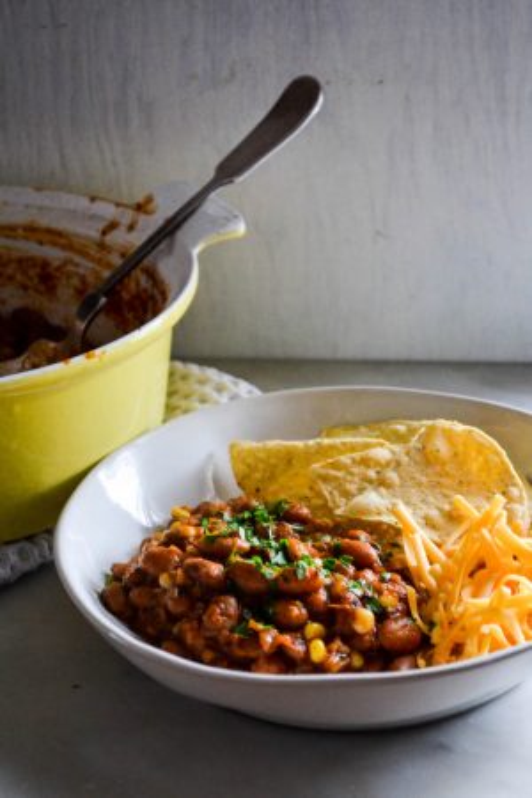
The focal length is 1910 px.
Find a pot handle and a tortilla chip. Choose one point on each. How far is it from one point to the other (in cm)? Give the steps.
Pot handle: at (203, 219), depth ~ 85.0 cm
Tortilla chip: at (289, 467), depth ~ 79.0 cm
Gap across the image ~ 11.5 cm
Depth gap = 85.0 - 79.0 = 6.0 cm
Distance = sqrt(gap across the image**2 + depth gap**2) = sqrt(11.5**2 + 6.0**2) = 13.0 cm
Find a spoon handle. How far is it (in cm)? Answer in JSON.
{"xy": [224, 174], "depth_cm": 85.6}
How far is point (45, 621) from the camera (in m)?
0.773
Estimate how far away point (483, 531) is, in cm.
71.7
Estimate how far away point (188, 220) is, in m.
0.851
